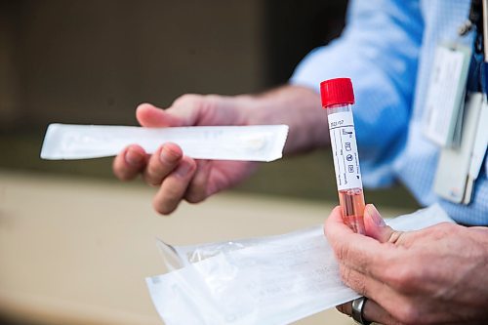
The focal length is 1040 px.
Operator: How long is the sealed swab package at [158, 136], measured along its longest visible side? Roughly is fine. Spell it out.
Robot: eighteen centimetres
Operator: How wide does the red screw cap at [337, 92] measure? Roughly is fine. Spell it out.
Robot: two centimetres
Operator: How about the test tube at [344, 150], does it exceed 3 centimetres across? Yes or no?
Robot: no
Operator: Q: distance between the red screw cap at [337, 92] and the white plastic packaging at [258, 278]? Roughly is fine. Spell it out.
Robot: thirteen centimetres
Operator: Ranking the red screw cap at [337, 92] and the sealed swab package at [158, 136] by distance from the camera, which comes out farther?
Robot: the sealed swab package
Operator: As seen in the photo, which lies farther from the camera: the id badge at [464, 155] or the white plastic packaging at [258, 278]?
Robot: the id badge
